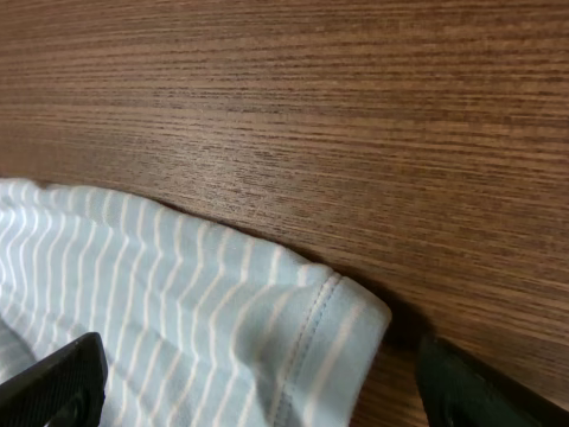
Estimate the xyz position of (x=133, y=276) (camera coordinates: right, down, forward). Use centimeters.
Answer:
(-6.3, 2.7, 15.9)

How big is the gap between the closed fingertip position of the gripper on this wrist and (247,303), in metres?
0.04

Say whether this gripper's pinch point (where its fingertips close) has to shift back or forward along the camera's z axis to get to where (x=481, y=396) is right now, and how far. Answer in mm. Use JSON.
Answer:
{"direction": "back", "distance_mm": 25}

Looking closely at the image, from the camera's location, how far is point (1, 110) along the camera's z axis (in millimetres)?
201

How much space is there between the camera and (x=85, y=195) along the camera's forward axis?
0.17 meters

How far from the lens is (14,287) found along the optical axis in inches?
7.61

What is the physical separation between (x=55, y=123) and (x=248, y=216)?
0.12 meters

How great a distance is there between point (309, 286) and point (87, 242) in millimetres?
108

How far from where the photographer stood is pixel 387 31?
0.12 metres

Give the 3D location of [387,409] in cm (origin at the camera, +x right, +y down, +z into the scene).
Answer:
(3.1, 5.9, 11.6)

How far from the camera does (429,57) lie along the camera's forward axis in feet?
0.37

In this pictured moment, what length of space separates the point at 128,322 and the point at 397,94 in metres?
0.14

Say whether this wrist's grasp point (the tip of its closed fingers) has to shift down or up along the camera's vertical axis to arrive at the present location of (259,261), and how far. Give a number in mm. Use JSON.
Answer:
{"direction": "up", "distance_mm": 18}

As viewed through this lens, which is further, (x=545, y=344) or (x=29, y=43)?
(x=29, y=43)

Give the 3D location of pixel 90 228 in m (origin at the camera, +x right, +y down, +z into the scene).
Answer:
(-0.087, 0.007, 0.170)

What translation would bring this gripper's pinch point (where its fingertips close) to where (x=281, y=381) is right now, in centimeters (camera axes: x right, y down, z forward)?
(0.3, 2.2, 3.5)

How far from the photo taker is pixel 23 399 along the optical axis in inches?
2.41

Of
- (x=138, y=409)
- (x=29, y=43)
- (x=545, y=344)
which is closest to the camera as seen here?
(x=545, y=344)

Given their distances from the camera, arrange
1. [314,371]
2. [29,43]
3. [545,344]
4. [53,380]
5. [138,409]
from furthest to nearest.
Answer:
[29,43] → [138,409] → [314,371] → [545,344] → [53,380]

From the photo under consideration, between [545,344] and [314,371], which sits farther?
[314,371]

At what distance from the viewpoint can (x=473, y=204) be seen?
10.8 cm

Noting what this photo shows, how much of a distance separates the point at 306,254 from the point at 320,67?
6.2 cm

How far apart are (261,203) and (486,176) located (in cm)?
7.0

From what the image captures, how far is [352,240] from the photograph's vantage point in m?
0.12

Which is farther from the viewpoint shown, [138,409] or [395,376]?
[138,409]

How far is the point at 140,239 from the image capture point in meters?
0.16

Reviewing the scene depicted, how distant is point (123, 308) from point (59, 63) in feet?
0.40
